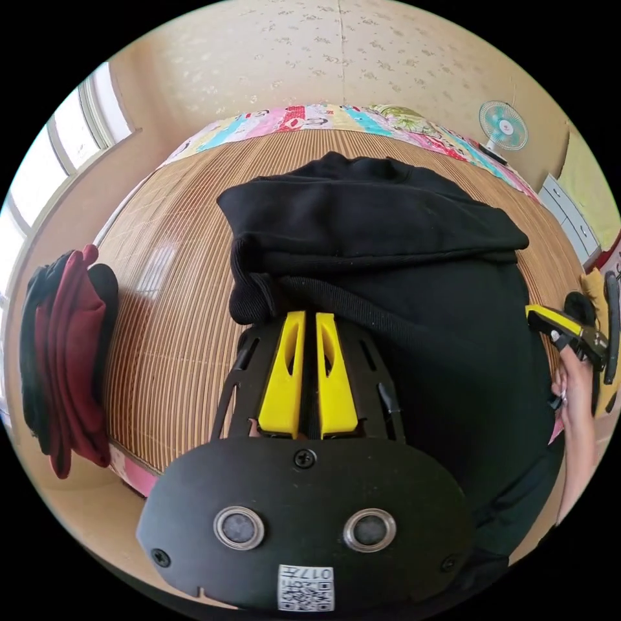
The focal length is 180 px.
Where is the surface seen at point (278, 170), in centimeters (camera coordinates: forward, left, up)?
(41.9, 10.4, 42.3)

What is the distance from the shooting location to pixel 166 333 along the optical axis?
0.25 metres

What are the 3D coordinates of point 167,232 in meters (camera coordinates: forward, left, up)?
(0.353, 0.383, 0.221)

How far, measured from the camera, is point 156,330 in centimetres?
25.3

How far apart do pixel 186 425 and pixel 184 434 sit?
0.053 feet

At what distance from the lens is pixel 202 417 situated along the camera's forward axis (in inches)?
7.97

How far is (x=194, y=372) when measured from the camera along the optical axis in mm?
227

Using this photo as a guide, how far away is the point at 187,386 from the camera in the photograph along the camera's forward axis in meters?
0.22

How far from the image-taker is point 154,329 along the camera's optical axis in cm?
25.4

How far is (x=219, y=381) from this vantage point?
0.22 metres

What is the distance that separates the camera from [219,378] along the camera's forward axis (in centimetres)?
22.3

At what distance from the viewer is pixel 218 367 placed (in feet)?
0.75

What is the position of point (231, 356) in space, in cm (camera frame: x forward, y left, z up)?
(23.0, 11.3, -5.2)
